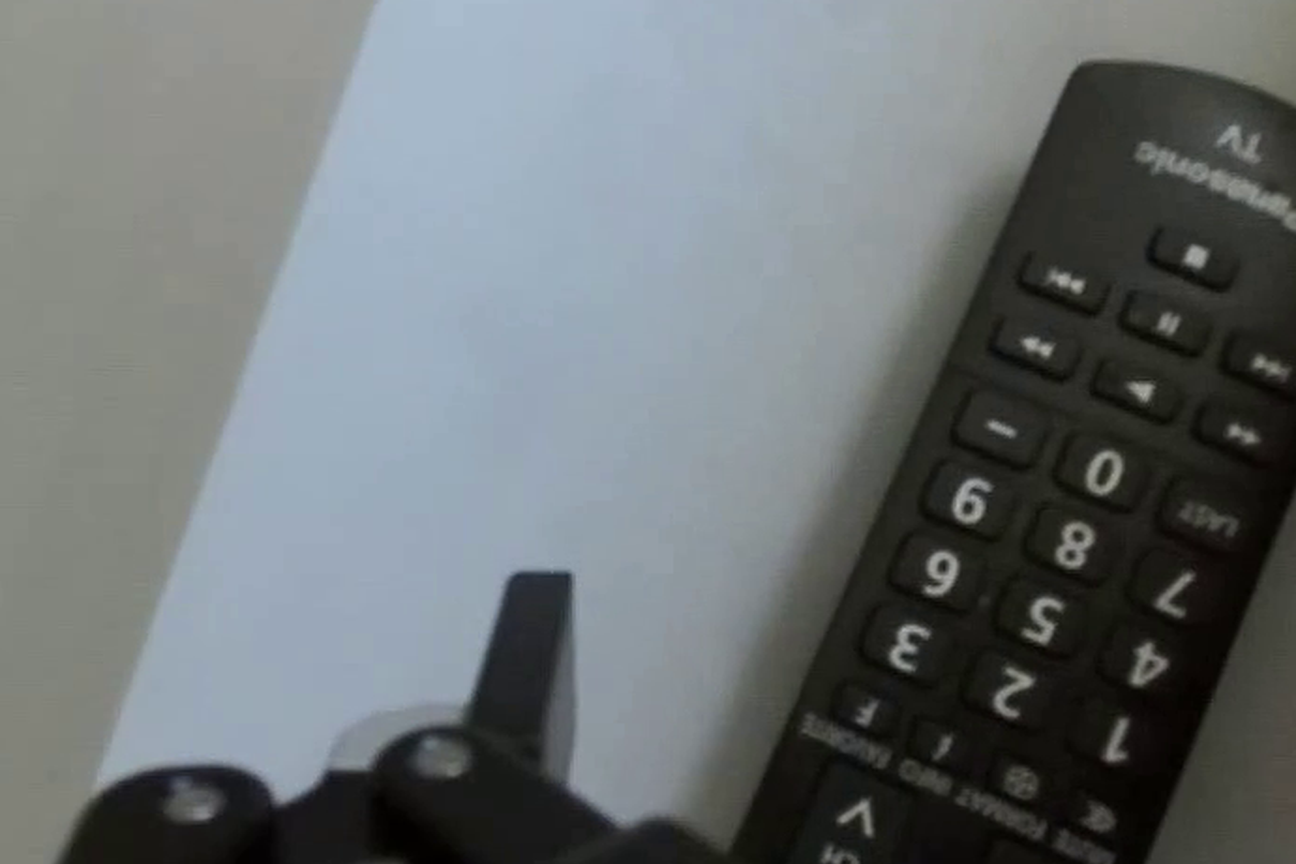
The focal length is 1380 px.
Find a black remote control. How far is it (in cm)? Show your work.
Pixel: (1019, 662)
Endpoints: (906, 450), (1245, 597)
Span in pixels = √((1245 - 906)² + (597 - 450)²) = 369 px
Physical span ≈ 4.6 cm
Distance from the camera = focal length × physical span / span in pixels = 1380 × 4.6 / 369 = 17.2 cm
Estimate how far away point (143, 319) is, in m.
0.182
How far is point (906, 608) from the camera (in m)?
0.172
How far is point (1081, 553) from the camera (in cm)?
17.1
